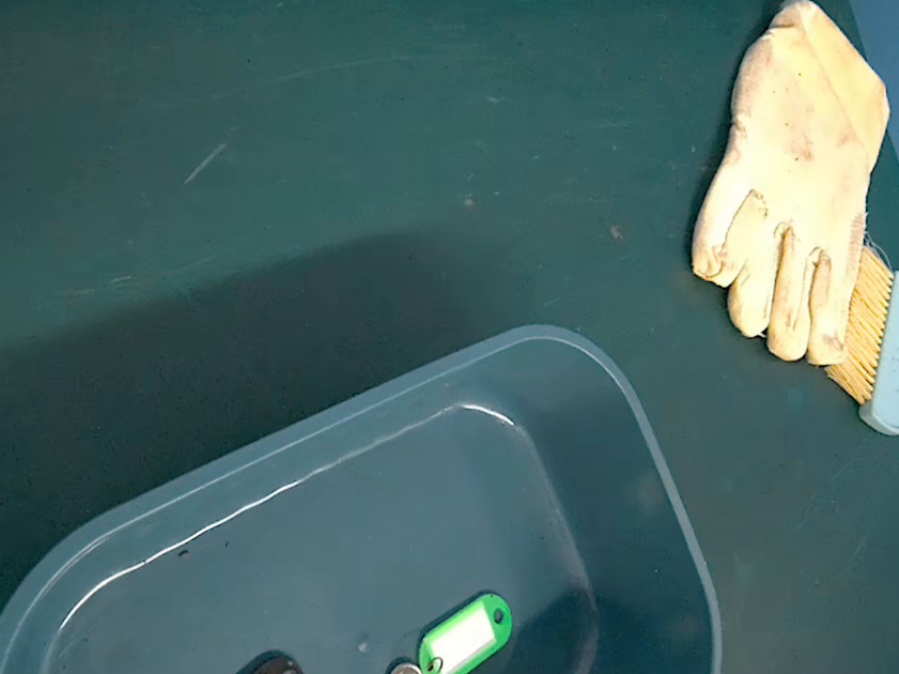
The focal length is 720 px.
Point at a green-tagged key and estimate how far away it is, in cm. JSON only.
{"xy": [474, 632], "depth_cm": 29.9}
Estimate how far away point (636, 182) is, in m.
0.406
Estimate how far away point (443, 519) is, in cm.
30.4
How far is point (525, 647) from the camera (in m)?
0.312
